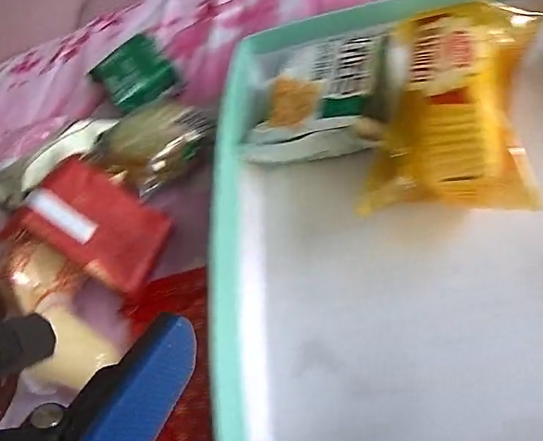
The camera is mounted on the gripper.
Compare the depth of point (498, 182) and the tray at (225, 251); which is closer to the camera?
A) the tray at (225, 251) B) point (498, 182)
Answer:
B
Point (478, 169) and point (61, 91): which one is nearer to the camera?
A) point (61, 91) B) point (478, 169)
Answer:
B
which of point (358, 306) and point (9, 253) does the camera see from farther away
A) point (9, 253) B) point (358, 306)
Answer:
A
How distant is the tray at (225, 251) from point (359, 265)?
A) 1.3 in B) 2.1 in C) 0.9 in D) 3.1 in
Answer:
B
